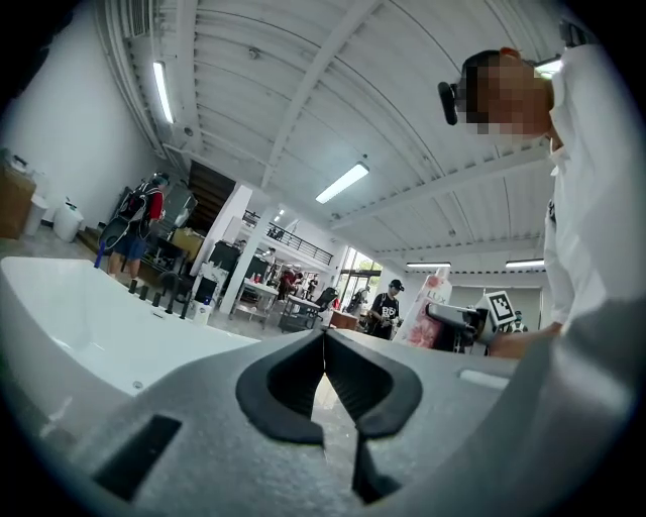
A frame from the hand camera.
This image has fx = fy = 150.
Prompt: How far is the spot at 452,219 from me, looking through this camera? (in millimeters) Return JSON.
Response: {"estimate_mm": 2188}

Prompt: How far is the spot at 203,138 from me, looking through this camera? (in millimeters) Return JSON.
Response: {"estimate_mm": 2163}

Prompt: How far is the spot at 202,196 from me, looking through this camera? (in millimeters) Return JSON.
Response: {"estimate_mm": 3417}

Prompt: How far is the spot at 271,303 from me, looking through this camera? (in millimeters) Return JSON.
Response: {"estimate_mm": 3230}

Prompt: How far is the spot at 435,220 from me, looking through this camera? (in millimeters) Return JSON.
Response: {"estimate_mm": 2426}

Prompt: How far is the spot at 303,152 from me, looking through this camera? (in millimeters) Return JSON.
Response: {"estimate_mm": 2124}

